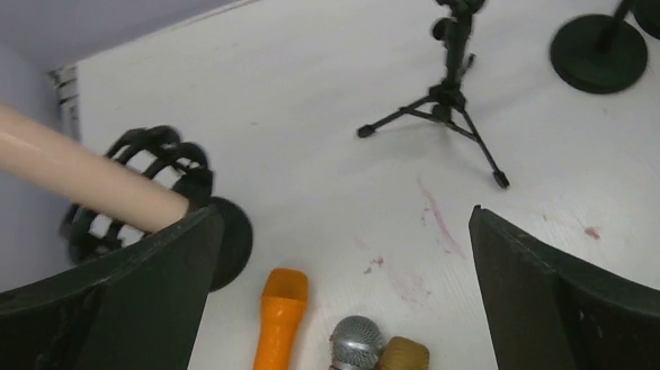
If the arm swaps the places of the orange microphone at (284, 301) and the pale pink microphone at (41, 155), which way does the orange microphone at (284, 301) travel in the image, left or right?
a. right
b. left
b
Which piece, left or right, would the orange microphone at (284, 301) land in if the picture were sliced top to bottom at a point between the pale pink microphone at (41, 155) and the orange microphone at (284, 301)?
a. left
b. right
b
